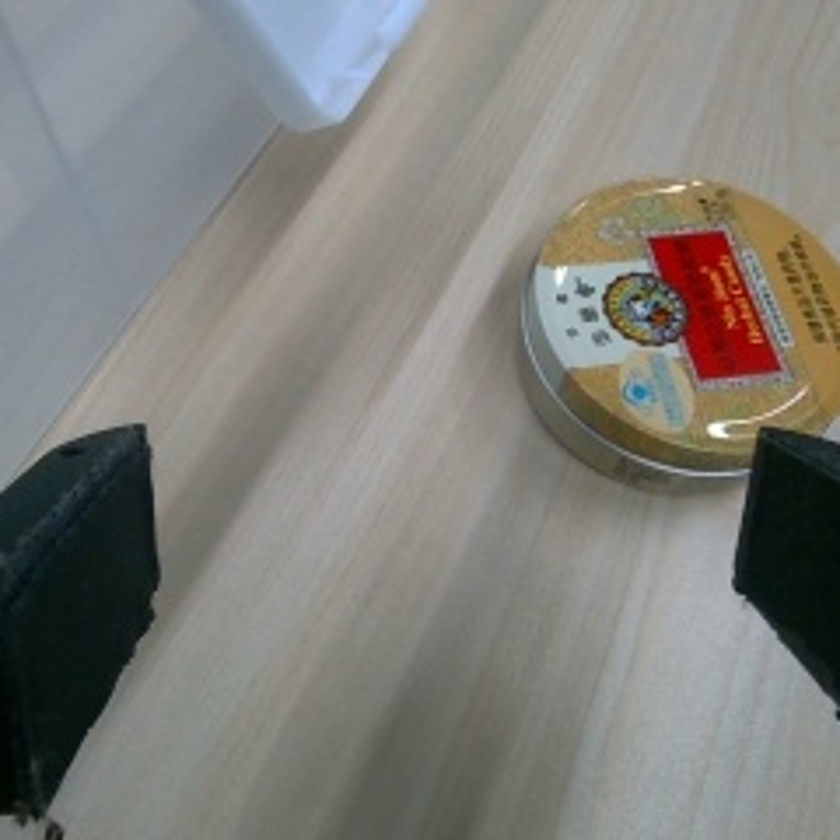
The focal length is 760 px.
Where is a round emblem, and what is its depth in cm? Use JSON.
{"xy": [642, 302], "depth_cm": 15.8}
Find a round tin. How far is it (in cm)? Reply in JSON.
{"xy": [687, 313], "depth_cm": 15.8}
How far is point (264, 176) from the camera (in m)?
0.20
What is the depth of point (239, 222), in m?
0.19
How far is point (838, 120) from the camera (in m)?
0.22
